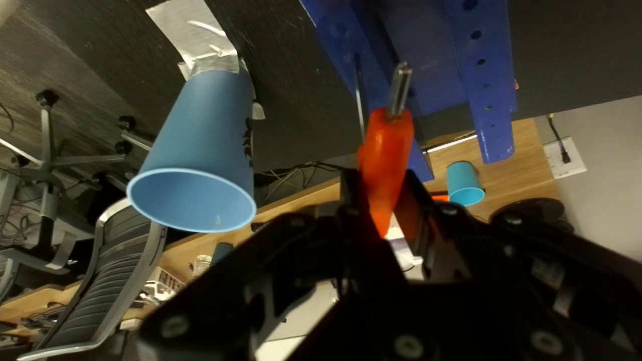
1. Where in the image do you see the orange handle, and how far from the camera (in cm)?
[387, 145], 14 centimetres
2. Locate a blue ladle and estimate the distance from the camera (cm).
I don't see any blue ladle in this image.
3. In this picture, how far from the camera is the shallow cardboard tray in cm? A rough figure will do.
I don't see any shallow cardboard tray in this image.
